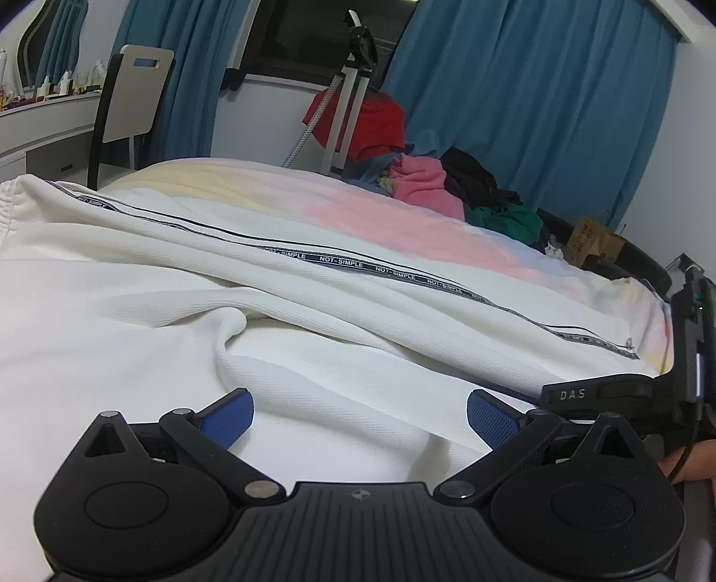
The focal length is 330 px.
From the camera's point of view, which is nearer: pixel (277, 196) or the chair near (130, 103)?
pixel (277, 196)
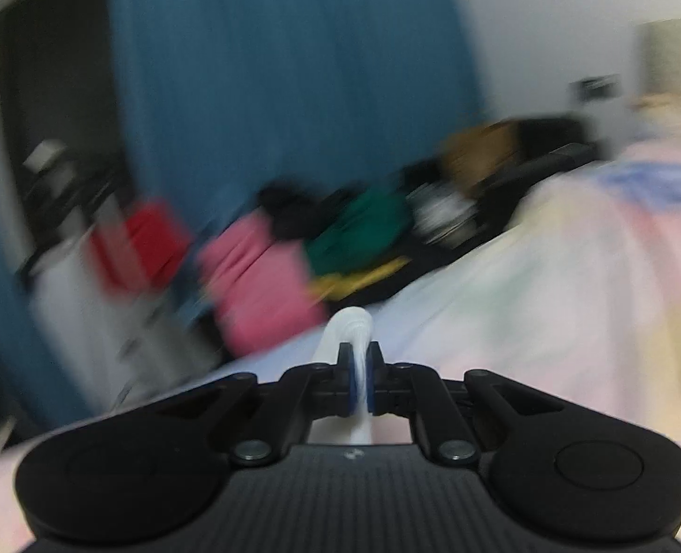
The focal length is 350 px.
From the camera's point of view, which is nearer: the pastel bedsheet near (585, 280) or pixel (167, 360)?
pastel bedsheet near (585, 280)
